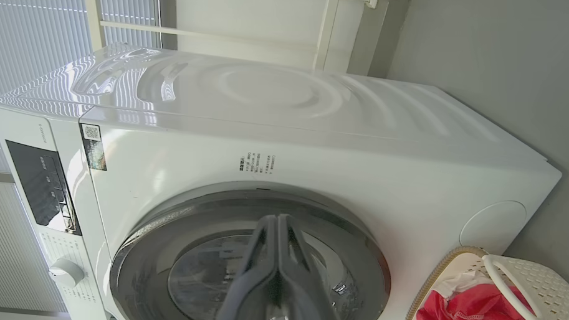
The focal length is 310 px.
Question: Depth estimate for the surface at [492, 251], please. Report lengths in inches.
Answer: 20.6 inches

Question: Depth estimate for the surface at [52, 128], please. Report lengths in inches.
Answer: 14.8 inches

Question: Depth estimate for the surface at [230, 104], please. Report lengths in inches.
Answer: 19.8 inches

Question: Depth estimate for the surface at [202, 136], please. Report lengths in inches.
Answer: 15.5 inches

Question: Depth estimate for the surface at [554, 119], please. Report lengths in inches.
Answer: 20.9 inches

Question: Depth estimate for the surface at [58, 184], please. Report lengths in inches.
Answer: 16.3 inches

